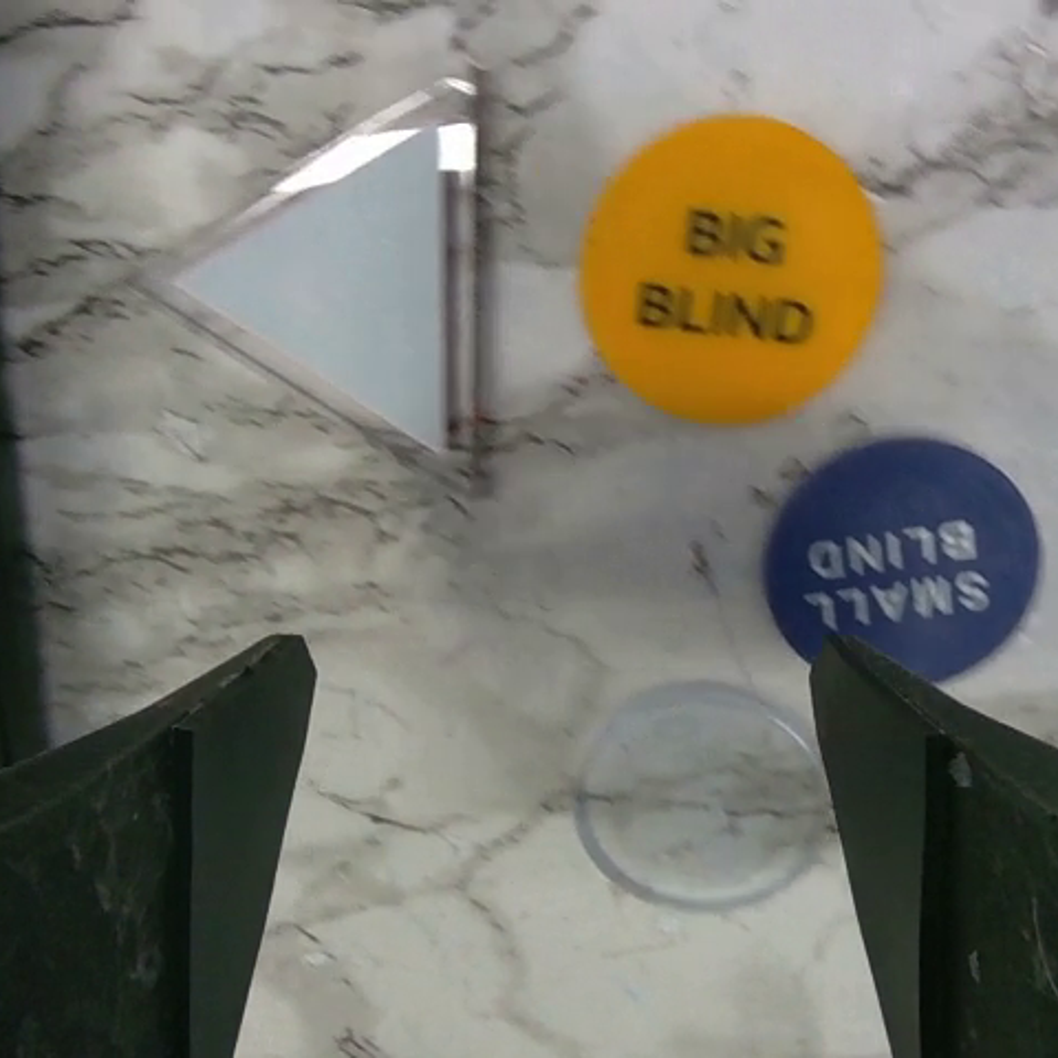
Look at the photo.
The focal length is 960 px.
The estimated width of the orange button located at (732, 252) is 0.05 meters.
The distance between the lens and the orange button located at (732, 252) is 0.15 meters.
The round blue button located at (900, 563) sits 0.17 meters from the camera.
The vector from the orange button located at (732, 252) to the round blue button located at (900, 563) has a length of 0.06 meters.
